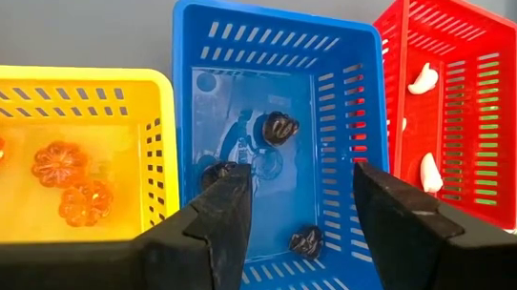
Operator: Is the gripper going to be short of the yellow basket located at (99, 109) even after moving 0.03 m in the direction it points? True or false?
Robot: True.
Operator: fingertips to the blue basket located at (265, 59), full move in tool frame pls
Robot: 0.014 m to the left, 0.029 m up, 0.099 m forward.
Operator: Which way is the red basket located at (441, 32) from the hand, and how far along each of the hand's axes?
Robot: 0.118 m to the right, 0.043 m up, 0.148 m forward.
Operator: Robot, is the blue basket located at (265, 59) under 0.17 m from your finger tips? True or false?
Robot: True.
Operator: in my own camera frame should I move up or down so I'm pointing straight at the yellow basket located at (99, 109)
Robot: Up.
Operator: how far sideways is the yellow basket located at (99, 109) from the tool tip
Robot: 0.092 m to the left.
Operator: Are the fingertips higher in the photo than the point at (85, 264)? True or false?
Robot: True.
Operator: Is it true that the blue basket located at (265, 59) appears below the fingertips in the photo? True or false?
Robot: False.
